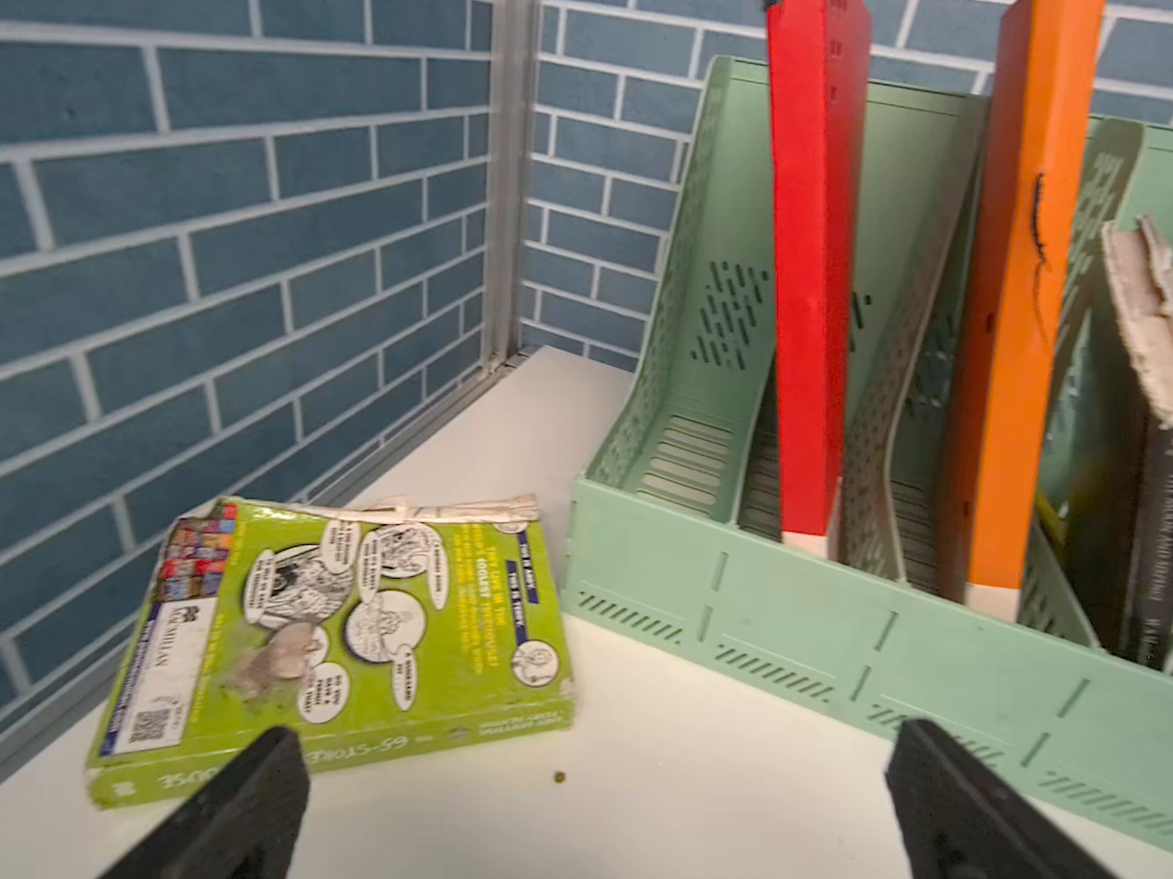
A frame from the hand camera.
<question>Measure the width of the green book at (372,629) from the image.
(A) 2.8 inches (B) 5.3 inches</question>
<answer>B</answer>
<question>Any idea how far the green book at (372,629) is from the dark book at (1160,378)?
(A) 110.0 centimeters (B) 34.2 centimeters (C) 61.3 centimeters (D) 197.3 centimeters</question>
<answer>B</answer>
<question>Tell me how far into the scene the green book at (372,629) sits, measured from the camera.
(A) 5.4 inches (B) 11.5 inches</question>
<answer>B</answer>
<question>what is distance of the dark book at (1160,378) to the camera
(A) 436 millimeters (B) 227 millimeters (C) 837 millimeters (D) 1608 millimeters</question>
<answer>B</answer>
